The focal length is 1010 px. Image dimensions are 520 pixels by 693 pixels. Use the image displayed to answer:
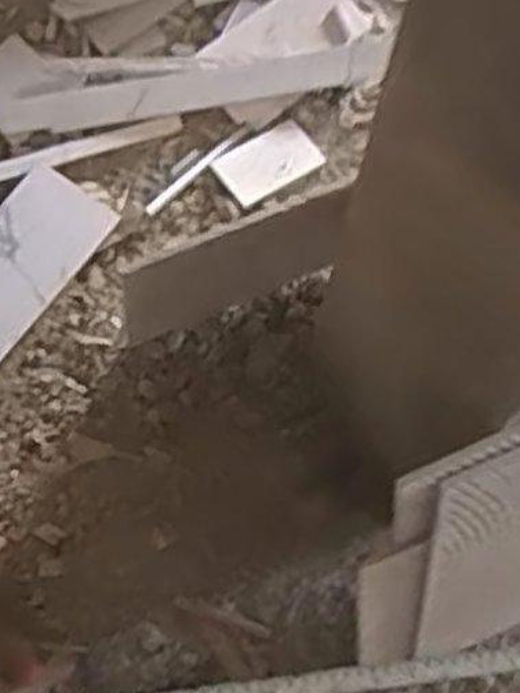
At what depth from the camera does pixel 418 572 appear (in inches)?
36.49

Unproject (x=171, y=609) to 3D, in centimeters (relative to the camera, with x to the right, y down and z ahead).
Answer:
(-10.1, 30.2, 113.3)

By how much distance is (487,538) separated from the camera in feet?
2.898

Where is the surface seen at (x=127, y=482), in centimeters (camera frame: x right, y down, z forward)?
(-15.7, 16.3, 118.3)

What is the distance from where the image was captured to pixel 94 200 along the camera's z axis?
129.9cm

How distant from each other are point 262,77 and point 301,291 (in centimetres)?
31.0

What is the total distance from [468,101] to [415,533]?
38.0 cm

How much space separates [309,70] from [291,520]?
0.609 metres

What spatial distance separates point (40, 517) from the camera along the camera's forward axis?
1169mm

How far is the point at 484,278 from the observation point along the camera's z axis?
0.711m

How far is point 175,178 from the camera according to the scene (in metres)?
1.324

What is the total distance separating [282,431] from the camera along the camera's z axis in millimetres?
1176

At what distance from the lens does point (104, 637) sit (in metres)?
1.122

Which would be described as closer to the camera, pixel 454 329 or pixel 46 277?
pixel 454 329

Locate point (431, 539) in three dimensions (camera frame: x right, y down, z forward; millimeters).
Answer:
(146, 166, 856)

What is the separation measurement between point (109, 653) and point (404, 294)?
0.555m

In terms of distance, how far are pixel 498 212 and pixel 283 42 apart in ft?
2.665

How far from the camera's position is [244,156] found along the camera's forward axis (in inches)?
52.86

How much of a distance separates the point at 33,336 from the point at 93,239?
147 mm
